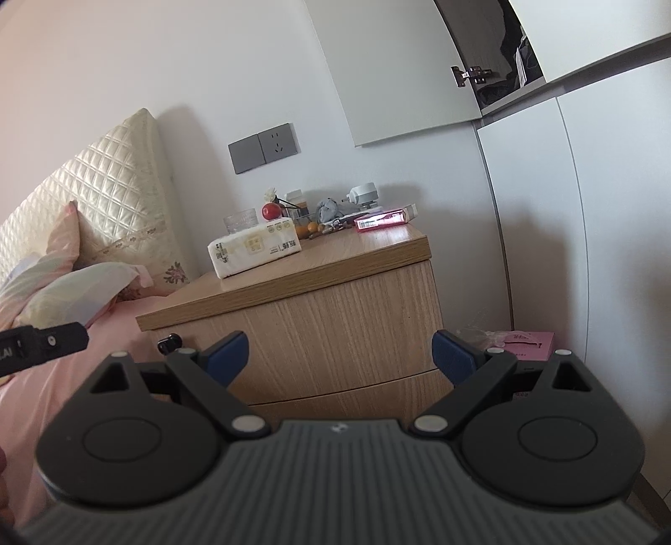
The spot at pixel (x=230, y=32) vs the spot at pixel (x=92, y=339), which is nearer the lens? spot at pixel (x=92, y=339)
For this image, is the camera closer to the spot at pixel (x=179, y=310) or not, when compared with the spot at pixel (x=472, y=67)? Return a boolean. true
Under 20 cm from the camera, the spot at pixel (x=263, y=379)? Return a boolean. false
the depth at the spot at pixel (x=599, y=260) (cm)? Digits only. 38.9
